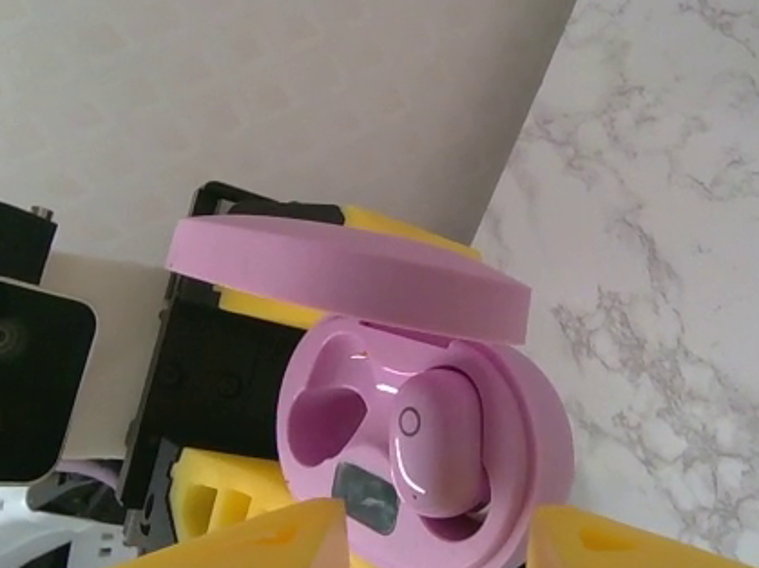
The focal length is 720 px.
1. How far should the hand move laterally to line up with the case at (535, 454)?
Right 1.3 centimetres.
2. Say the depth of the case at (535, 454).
Approx. 9.7 centimetres.
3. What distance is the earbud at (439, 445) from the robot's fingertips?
Approx. 1.2 centimetres.
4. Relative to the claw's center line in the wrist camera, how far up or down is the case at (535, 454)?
Up 0.6 centimetres.
